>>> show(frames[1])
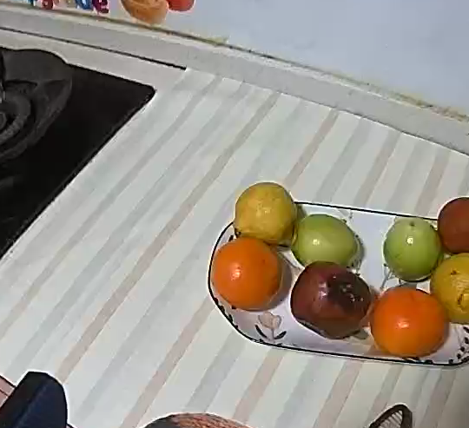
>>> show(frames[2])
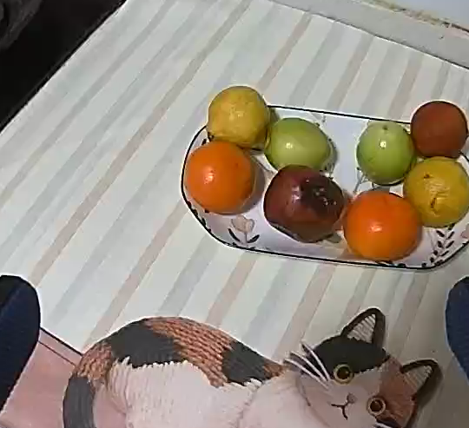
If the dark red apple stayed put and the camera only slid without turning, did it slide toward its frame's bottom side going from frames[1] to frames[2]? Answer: Yes.
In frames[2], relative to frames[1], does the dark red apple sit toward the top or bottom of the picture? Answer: Top.
